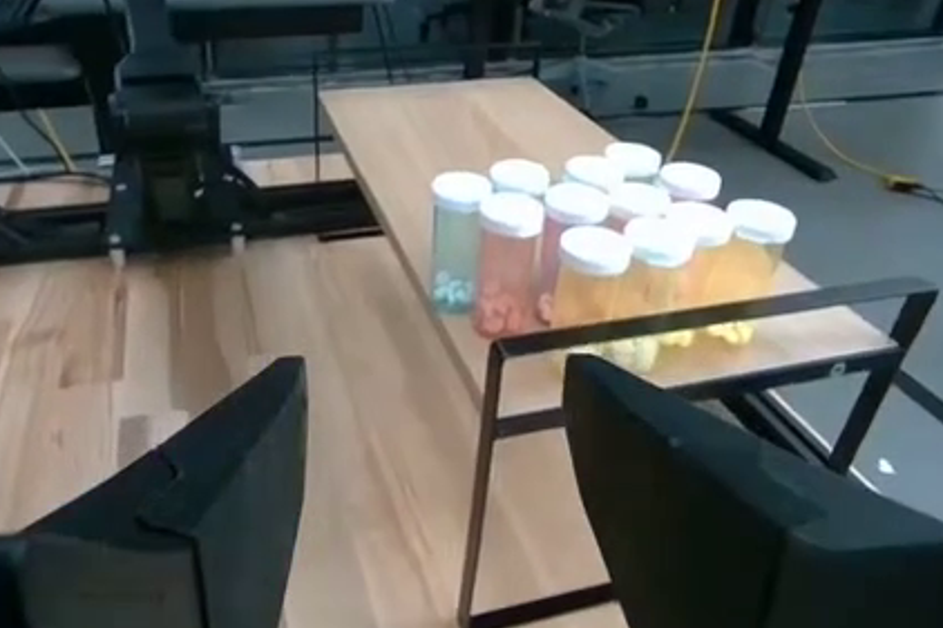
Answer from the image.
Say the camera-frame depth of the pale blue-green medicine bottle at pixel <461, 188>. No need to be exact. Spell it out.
Twelve inches.
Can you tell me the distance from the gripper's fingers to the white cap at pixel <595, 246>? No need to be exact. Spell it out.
Seven inches.
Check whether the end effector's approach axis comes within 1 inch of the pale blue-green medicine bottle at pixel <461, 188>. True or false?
False.
